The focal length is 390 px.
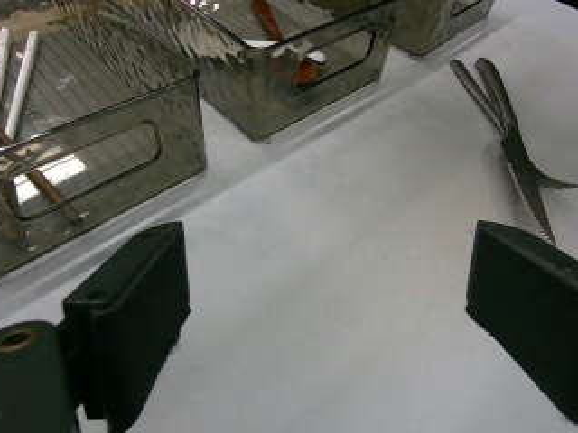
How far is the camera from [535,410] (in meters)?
0.195

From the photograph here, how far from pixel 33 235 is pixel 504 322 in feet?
0.745

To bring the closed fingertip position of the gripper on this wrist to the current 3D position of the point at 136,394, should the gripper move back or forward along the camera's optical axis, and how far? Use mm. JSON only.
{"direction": "back", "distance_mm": 41}

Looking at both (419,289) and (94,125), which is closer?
(94,125)

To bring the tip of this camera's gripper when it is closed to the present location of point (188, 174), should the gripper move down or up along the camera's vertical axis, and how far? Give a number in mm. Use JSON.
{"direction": "up", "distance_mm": 36}

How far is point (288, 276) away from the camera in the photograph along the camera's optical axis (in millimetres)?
233

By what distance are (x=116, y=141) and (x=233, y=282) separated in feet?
0.474

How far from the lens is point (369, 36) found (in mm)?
328

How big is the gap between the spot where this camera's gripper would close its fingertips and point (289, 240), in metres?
0.136

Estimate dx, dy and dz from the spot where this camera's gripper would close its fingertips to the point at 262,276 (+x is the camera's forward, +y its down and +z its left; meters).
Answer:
(0.119, 0.028, 0.027)

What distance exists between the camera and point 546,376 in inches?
2.89

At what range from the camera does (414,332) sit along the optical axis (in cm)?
21.7

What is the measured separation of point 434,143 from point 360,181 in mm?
79

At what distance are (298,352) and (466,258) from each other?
4.91 inches

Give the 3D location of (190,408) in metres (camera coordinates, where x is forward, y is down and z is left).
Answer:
(0.187, 0.092, 0.047)

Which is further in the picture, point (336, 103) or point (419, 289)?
point (336, 103)

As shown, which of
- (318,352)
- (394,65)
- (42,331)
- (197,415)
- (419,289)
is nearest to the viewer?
(42,331)

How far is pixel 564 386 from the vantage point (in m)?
0.070

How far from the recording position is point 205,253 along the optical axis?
0.785 ft

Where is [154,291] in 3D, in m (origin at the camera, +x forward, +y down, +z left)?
(0.078, 0.015, 0.027)

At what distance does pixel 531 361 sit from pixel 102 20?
1.120ft

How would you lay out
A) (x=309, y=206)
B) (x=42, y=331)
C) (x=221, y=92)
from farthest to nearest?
(x=221, y=92), (x=309, y=206), (x=42, y=331)

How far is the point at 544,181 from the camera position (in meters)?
0.278

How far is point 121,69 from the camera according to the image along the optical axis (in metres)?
0.317

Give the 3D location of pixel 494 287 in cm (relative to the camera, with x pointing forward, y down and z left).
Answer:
(8.5, 1.6, -4.5)

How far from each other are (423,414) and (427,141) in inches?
8.08

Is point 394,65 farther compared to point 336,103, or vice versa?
point 394,65
